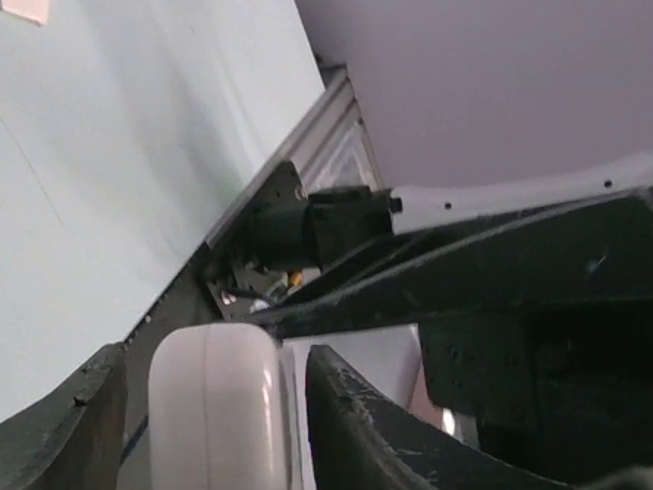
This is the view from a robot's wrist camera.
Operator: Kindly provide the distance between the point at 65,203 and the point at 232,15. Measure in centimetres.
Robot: Straight line: 28.8 cm.
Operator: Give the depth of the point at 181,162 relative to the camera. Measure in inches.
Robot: Maybe 20.6 in.
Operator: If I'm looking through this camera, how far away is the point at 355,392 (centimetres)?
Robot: 10.8 cm.
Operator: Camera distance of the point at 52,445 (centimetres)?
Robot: The depth is 7.9 cm.
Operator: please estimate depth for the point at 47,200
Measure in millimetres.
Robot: Close to 397 mm.
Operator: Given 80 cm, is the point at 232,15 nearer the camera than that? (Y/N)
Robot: Y.
